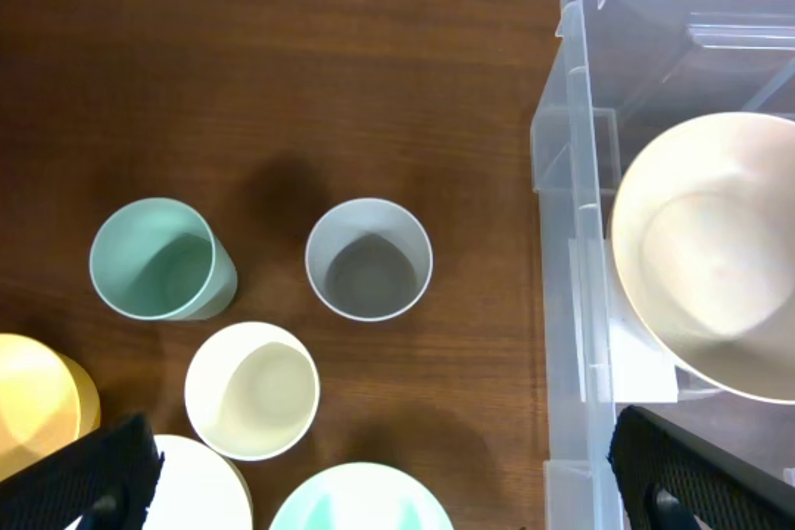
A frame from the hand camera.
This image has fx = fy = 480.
Query: Would moving the gripper leftward in the image take it from the white cup seen at (370, 259) toward the pale yellow cup seen at (8, 395)?
(1) no
(2) yes
Result: 2
Query: If the gripper's lateral error is its position minus the green cup seen at (164, 277)'s, with rightward positive in the camera view, is that error negative or positive?
(1) positive
(2) negative
Result: 1
Query: Looking from the camera, where would a wedge on the pale yellow cup seen at (8, 395) stop it from drifting sideways into the white cup seen at (370, 259), left or right?
(1) left
(2) right
Result: 2
